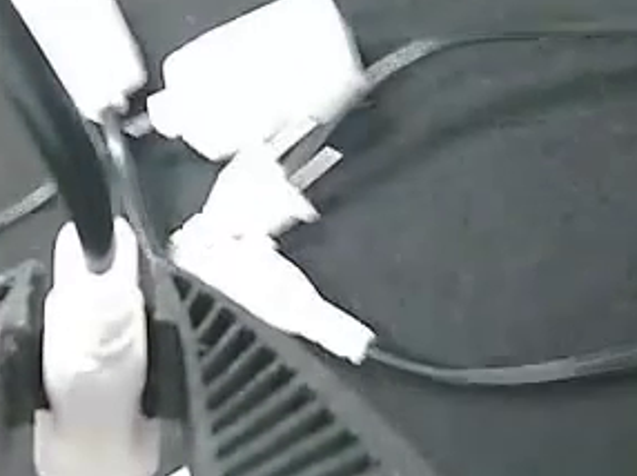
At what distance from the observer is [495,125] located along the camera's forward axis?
26.1cm

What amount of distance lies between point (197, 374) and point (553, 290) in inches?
5.77

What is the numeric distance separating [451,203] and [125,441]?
15.0 centimetres

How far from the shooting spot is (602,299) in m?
0.24

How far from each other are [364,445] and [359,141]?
0.18 metres

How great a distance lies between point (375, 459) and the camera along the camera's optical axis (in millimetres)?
97

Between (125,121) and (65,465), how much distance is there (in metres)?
0.19

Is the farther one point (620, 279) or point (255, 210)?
point (255, 210)

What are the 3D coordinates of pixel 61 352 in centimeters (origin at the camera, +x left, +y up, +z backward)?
(2.9, -1.3, -11.3)

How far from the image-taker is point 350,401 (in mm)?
104

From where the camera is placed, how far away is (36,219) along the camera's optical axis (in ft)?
0.99

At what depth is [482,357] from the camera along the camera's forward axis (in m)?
0.24

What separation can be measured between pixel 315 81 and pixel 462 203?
0.05 metres

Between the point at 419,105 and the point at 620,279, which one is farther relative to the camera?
the point at 419,105

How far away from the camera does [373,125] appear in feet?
0.90

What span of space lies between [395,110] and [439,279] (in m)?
0.05

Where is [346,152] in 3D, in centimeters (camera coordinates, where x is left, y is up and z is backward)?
(-0.7, 2.3, -27.3)

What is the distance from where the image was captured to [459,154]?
0.856ft

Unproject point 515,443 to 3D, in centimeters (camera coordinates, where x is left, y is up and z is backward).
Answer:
(-4.2, -4.4, -23.1)

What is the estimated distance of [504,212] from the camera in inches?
9.89
